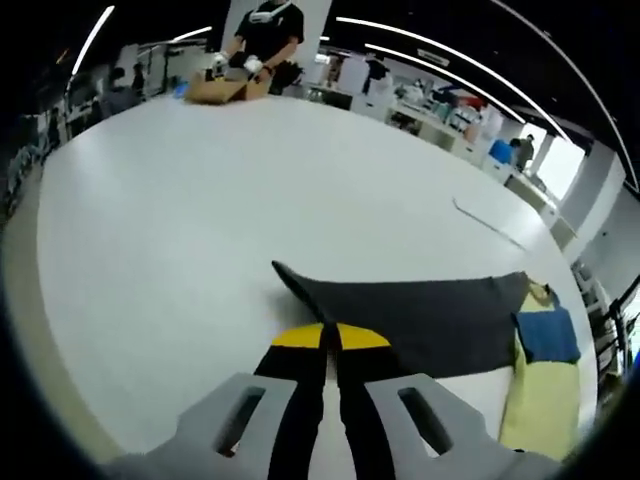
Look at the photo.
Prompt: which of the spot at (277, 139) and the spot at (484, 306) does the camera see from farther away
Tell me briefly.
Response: The spot at (277, 139) is more distant.

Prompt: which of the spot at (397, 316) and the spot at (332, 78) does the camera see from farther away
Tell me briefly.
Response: The spot at (332, 78) is more distant.

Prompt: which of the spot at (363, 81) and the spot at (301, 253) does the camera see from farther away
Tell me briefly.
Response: The spot at (363, 81) is more distant.

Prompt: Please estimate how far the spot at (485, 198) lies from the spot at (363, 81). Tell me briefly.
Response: About 200.6 centimeters apart.

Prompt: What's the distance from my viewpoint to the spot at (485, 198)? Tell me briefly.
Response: About 55.4 centimeters.

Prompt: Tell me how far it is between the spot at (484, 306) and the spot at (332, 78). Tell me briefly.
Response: ~263.9 centimeters

